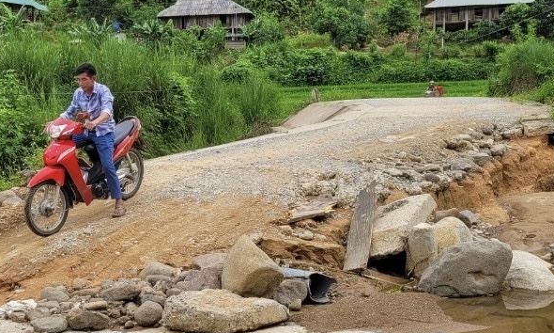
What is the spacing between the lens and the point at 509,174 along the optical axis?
439 inches

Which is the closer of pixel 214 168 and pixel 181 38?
pixel 214 168

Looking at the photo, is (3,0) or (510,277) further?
(3,0)

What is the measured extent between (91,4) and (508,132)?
4106cm

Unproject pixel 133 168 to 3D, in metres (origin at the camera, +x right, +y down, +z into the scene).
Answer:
(-1.68, 0.03, 7.94)

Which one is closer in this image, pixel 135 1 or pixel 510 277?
pixel 510 277

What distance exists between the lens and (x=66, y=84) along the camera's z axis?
1263cm

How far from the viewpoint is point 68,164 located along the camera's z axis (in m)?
6.53

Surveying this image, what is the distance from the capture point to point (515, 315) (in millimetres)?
5682

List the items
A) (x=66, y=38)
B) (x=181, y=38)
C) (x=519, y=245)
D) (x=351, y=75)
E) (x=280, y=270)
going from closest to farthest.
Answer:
1. (x=280, y=270)
2. (x=519, y=245)
3. (x=66, y=38)
4. (x=181, y=38)
5. (x=351, y=75)

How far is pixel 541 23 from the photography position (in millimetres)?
47070

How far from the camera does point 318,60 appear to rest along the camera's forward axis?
38.3 meters

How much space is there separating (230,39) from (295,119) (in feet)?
84.5

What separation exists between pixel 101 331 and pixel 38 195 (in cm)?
231

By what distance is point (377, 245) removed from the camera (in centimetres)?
672

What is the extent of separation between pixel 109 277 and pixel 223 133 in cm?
979

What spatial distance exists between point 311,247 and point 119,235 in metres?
1.82

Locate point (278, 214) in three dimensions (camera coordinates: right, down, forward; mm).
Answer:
(-7, 486, 7210)

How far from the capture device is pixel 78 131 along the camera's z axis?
6718mm

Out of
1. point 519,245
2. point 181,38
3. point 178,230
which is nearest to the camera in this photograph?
point 178,230

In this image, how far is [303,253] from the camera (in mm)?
6552

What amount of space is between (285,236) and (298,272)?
85cm

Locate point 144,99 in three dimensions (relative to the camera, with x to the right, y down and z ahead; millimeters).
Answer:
(-2707, -1364, 13749)
